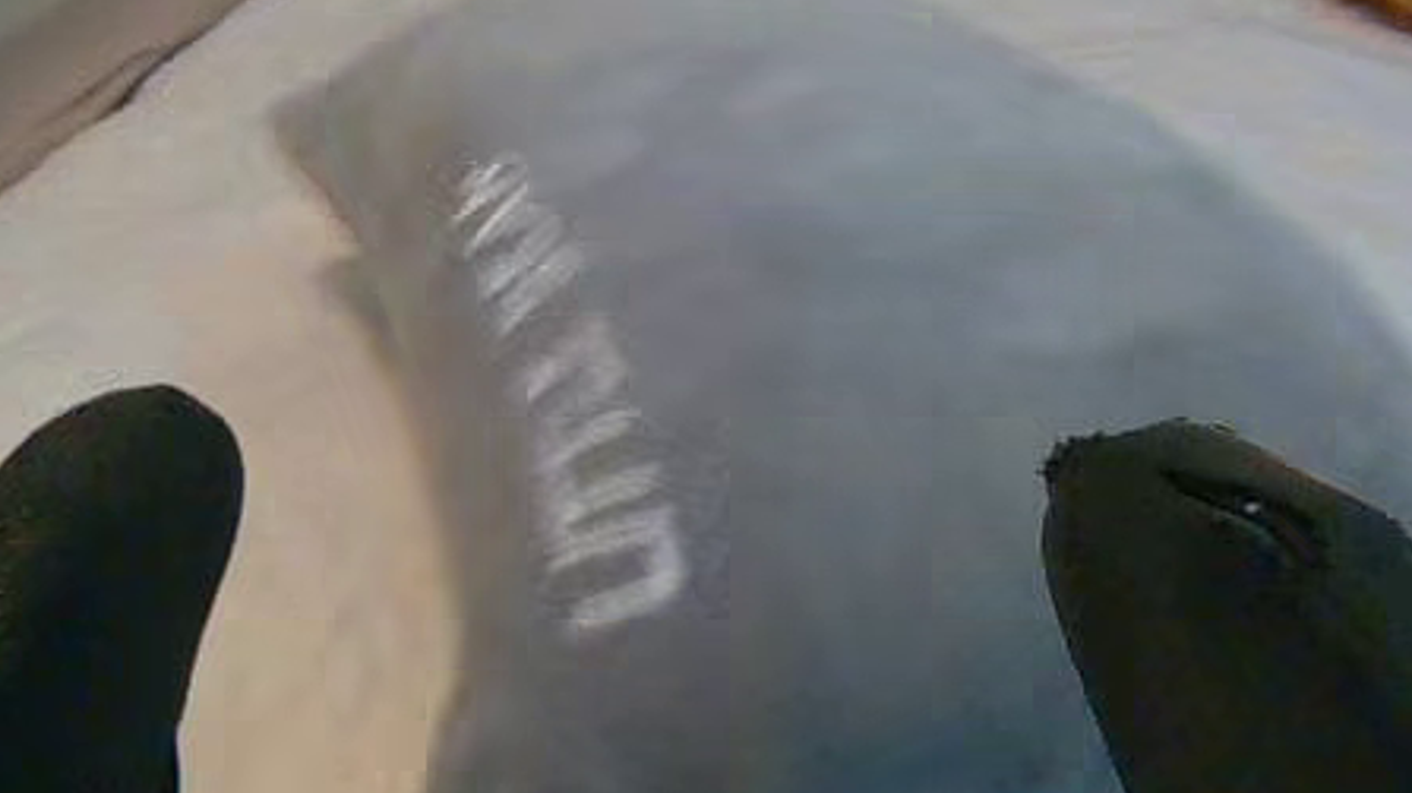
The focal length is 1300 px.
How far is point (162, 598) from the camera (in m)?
0.086
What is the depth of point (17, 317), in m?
0.657
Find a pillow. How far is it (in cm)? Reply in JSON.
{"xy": [756, 263], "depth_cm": 29.1}
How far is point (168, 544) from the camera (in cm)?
8.8
